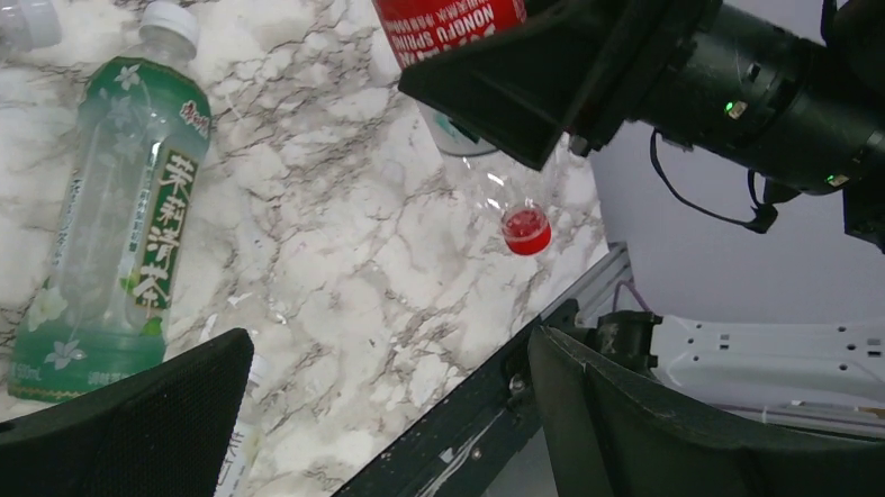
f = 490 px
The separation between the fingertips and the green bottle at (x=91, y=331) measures 158 mm.
